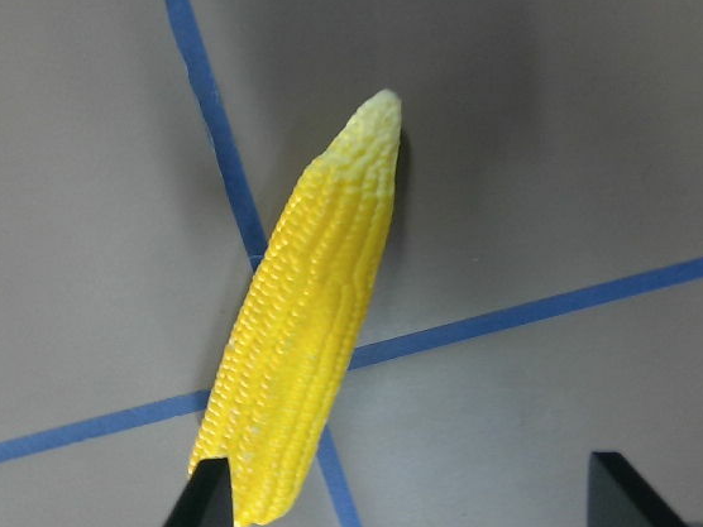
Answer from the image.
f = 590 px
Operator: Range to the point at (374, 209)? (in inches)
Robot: 8.6 inches
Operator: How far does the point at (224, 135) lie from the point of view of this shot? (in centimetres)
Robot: 24.2 centimetres
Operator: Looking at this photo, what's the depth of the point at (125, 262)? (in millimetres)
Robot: 256 millimetres
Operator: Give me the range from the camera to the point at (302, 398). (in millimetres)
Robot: 228 millimetres
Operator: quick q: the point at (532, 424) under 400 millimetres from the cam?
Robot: Yes
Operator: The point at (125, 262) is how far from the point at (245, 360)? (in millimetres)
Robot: 74 millimetres
